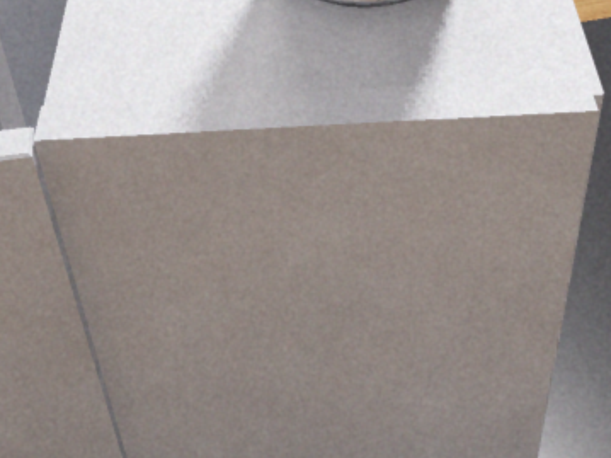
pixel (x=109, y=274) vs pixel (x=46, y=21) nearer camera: pixel (x=109, y=274)
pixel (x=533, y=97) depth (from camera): 338 millimetres
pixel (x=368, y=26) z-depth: 370 millimetres
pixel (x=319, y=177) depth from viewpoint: 349 millimetres
